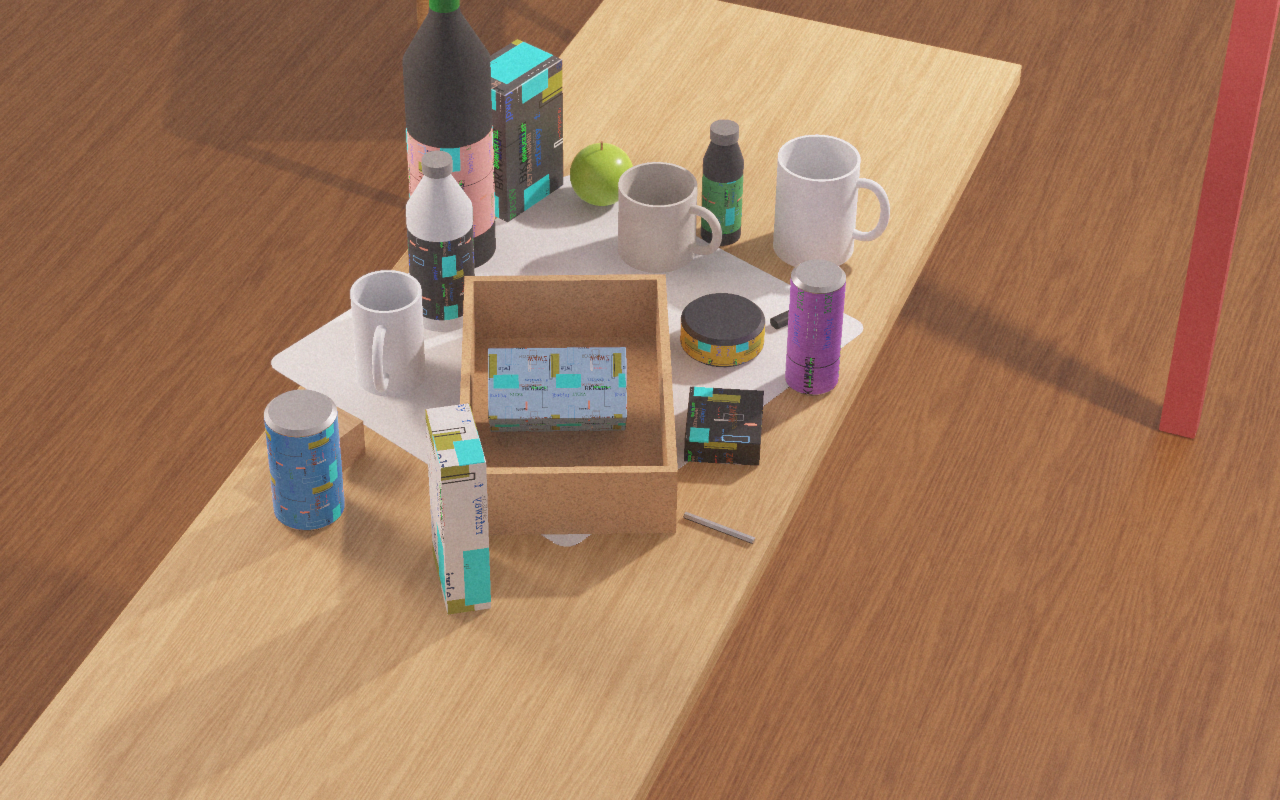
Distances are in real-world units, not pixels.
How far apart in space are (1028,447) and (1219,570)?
35.9 cm

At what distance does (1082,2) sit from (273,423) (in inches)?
115.28

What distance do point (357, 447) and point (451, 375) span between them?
0.502ft

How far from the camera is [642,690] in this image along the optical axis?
227.6 cm

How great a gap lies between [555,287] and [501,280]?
2.13 inches

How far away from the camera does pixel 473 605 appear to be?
2.344m

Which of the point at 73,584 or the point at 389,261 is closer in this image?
the point at 73,584

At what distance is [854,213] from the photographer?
2735 mm

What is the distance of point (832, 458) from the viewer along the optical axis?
3911 mm

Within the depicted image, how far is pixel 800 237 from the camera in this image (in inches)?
107.39

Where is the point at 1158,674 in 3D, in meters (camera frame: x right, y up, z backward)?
(0.706, -0.374, -3.571)

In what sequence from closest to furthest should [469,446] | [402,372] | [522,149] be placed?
[469,446] → [402,372] → [522,149]

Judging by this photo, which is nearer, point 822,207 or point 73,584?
point 822,207

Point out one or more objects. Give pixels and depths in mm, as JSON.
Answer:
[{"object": "can", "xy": [722, 330], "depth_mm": 2611}]

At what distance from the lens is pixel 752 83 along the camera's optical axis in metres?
3.027

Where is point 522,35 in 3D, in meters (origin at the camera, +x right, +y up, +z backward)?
(-0.216, 0.670, -4.821)

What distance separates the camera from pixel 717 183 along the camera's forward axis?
8.957ft

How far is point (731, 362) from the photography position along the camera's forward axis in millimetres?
2613
